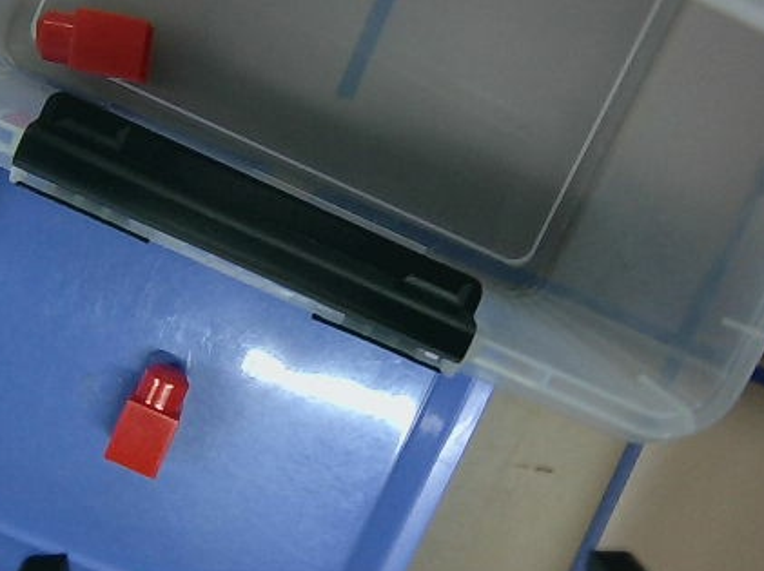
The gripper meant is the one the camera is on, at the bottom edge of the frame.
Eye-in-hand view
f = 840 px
Q1. Should the end effector go left or right so it's aligned with the shallow blue plastic tray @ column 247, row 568?
(1) right
(2) left
A1. 2

Q2. How should the TCP move, along its own three axes, to reach the small red plastic block @ column 98, row 42?
(1) left by 9.7 cm / up by 14.1 cm / forward by 28.1 cm
(2) right by 9.7 cm / up by 14.1 cm / forward by 28.1 cm
(3) right by 9.7 cm / down by 14.1 cm / forward by 28.1 cm
(4) left by 9.7 cm / down by 14.1 cm / forward by 28.1 cm
A2. 1

Q3. Along the approach axis, how far is the shallow blue plastic tray ahead of the jaws?
(1) 32.8 cm
(2) 57.4 cm
(3) 100.3 cm
A3. 1

Q4. In the hand cam, gripper up or down to aim squarely at the shallow blue plastic tray?
(1) up
(2) down
A4. 2

